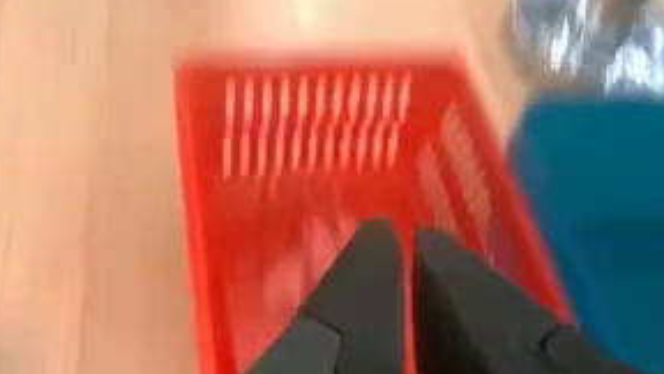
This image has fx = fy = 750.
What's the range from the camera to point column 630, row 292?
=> 31.4 centimeters
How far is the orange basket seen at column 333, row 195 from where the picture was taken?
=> 31.3 centimeters
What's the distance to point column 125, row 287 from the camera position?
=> 27.8 centimeters
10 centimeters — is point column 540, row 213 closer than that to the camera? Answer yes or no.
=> No
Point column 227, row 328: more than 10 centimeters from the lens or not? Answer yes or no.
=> Yes
